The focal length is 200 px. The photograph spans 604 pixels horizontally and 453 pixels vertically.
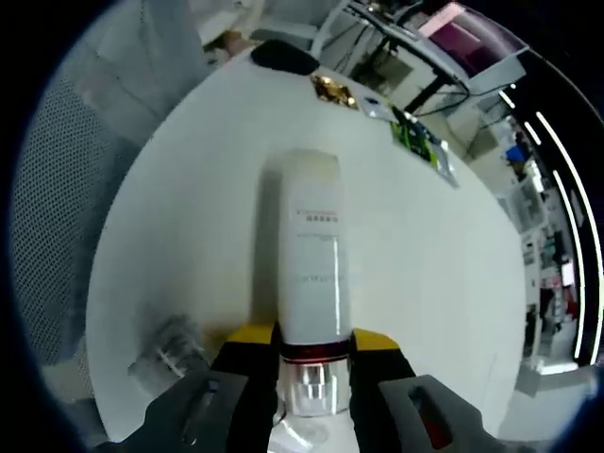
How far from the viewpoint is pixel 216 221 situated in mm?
127

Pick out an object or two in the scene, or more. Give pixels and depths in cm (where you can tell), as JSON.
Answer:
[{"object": "gold packet", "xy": [333, 90], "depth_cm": 22.5}, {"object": "tall white bottle", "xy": [312, 245], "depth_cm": 10.3}, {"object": "white table", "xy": [189, 170], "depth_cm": 12.7}, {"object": "small clear bottle", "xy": [170, 349]}, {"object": "silver cap", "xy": [309, 385], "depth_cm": 8.4}]

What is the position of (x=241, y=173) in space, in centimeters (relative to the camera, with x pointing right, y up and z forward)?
(-5.7, 4.9, 14.4)

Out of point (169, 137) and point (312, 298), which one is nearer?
point (312, 298)

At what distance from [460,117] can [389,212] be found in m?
3.421

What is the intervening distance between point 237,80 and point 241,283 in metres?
0.225

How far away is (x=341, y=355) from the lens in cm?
8.9

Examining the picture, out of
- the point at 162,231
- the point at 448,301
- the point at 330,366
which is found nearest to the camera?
the point at 330,366

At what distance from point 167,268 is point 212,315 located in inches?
1.72

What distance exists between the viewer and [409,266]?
184 millimetres

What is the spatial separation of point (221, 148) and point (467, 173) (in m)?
0.491

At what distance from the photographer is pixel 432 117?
2.211m

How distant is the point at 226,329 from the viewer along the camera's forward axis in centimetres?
11.0

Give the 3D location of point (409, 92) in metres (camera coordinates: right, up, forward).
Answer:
(0.857, 1.291, 1.315)

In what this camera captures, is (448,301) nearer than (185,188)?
No

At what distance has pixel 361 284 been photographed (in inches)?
6.19

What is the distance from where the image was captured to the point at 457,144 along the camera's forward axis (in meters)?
2.306

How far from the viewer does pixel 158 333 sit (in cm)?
8.9
